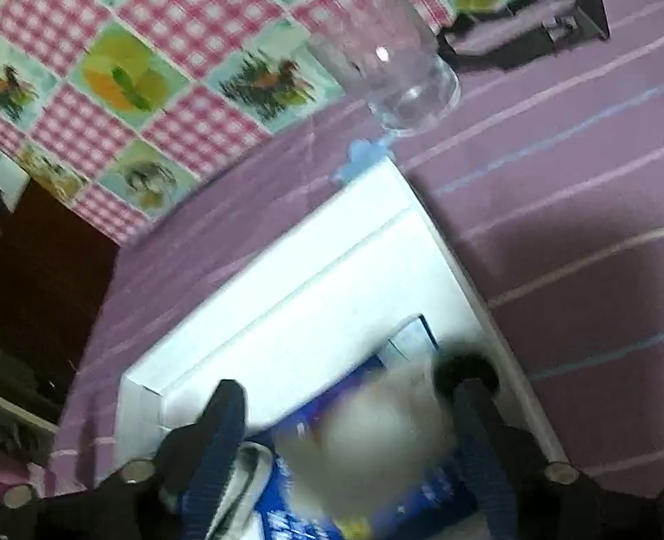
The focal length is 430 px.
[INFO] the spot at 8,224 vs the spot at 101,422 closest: The spot at 101,422.
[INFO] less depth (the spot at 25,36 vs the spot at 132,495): The spot at 132,495.
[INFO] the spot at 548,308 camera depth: 16.6 cm.
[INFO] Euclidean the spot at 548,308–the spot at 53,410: 259.3 cm.
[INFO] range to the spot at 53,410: 198.9 cm.
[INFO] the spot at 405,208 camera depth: 25.8 cm.
